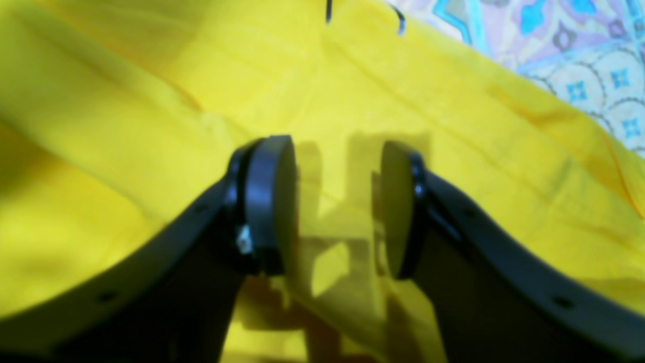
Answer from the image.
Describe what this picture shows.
Two dark gripper fingers are held over a wrinkled yellow cloth, with a patterned surface showing in the top right corner.
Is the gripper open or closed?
The gripper is open, with a gap between its two fingers.
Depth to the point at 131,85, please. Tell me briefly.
Looks like 5.8 inches.
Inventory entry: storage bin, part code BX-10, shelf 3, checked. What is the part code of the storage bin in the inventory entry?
The part code of the storage bin is BX-10.
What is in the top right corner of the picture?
A light surface with blue patterns
